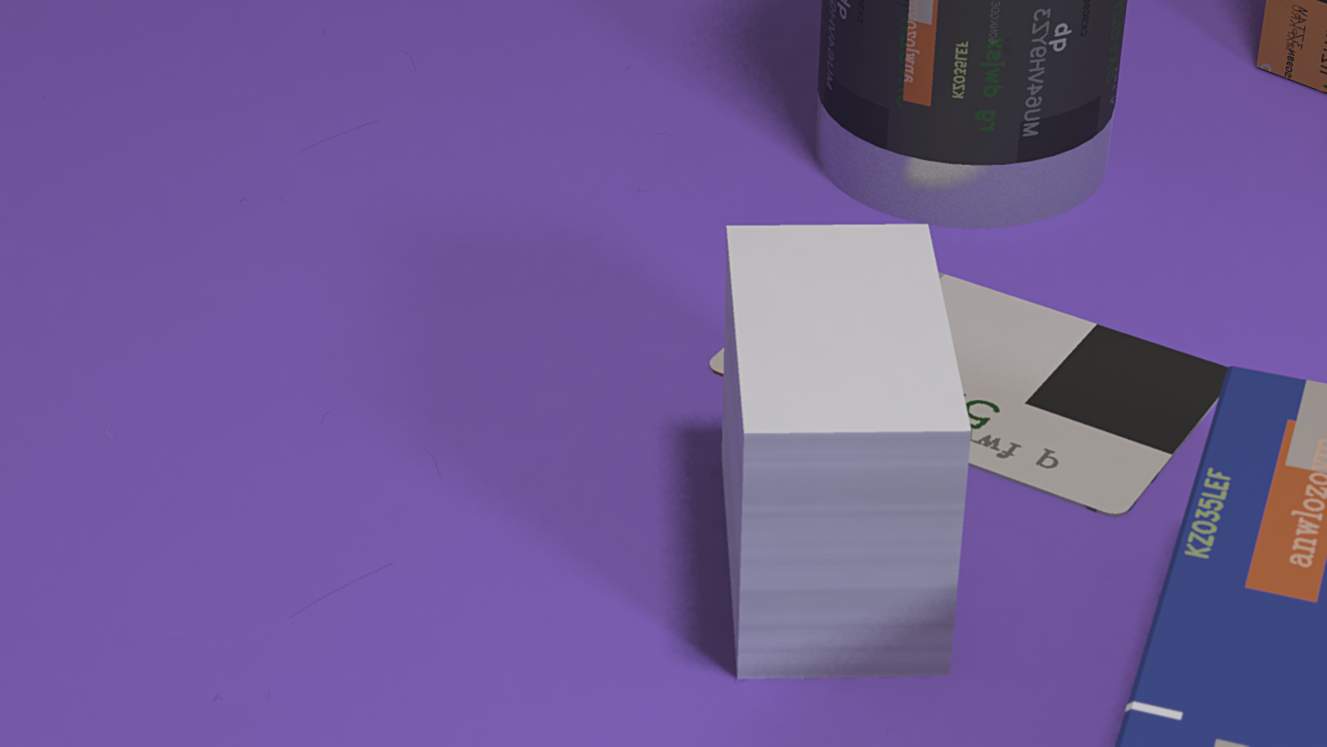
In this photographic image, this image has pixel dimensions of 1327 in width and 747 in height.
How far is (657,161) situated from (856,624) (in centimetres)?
17.0

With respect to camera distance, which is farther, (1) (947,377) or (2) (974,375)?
(2) (974,375)

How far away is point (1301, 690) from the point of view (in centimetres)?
35.3

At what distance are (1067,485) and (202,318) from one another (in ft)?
0.559

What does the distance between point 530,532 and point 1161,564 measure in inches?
4.27

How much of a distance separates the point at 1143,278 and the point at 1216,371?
35mm

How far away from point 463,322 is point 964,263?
102mm

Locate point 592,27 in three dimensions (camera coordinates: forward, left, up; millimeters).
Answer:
(602, 17, 81)

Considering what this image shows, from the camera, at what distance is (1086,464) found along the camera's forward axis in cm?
46.0

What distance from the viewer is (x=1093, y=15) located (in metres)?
0.510

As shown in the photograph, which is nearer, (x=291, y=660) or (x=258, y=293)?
(x=291, y=660)

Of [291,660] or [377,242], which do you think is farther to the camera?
[377,242]

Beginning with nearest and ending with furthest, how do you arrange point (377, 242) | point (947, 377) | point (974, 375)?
point (947, 377) < point (974, 375) < point (377, 242)

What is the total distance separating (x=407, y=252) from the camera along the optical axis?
0.520 meters

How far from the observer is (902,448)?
0.388 meters

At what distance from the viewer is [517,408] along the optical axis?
0.475 m

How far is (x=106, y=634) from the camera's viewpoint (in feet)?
1.383

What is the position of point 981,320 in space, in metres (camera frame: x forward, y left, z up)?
(0.498, -0.062, 0.010)

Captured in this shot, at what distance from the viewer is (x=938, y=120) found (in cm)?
51.5

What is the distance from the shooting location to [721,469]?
18.09 inches

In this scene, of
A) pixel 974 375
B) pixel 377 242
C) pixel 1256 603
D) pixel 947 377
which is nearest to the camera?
pixel 1256 603

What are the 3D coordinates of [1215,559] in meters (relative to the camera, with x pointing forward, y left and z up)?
(0.377, -0.081, -0.027)
